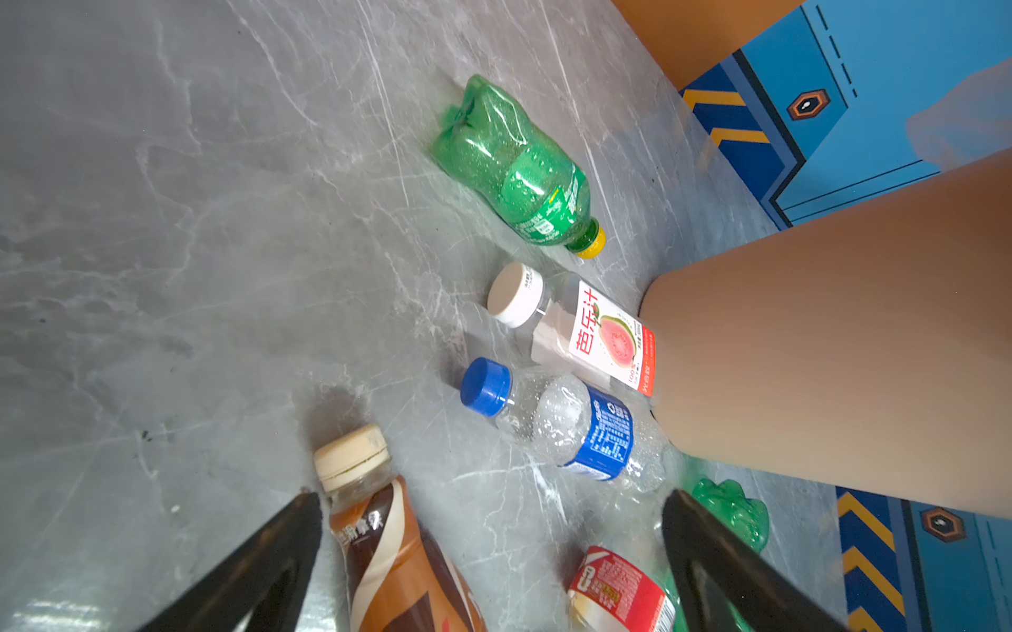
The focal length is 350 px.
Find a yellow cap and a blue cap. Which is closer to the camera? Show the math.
Yellow cap: at (349, 457), depth: about 16.2 cm
Blue cap: at (486, 378), depth: about 20.4 cm
Compare the depths: 16.2 < 20.4
Closer: yellow cap
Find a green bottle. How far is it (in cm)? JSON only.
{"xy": [493, 150], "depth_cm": 21.5}
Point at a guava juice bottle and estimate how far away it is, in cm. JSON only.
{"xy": [585, 336], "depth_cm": 24.2}
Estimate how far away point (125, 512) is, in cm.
14.1
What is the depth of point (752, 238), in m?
0.593
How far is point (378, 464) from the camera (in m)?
0.170
